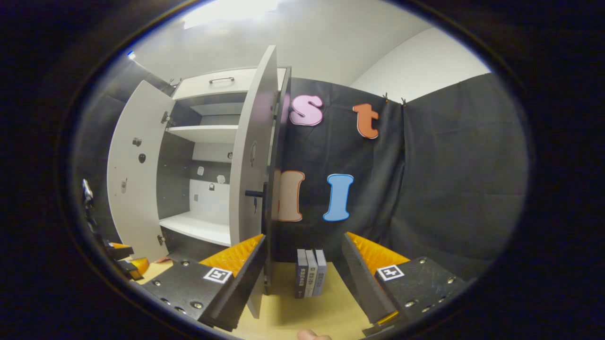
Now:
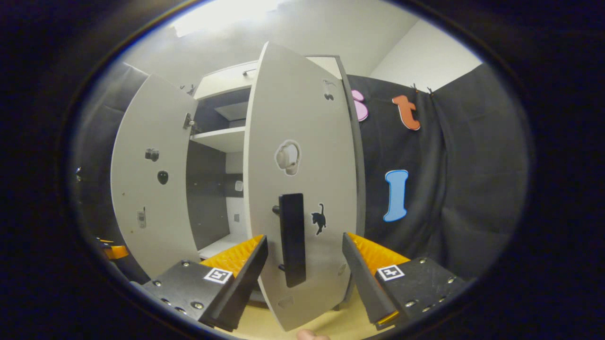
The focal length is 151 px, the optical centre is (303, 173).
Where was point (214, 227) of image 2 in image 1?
[176, 203]
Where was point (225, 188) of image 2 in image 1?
[190, 171]
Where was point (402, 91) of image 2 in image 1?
[368, 100]
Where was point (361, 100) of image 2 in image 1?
[319, 105]
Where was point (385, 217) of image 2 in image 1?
[325, 216]
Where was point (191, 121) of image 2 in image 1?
[167, 117]
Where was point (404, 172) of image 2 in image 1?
[349, 177]
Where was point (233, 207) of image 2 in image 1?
[195, 188]
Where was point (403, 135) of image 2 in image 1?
[357, 142]
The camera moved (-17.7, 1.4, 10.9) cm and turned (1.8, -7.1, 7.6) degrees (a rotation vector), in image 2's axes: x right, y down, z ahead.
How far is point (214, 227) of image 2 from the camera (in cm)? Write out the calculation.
Same point in image 1: (176, 203)
Lens distortion: too large to triangulate
Estimated depth ≈ 52.2 cm
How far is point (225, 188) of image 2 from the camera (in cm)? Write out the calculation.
Same point in image 1: (190, 171)
Lens distortion: too large to triangulate
Estimated depth ≈ 64.6 cm
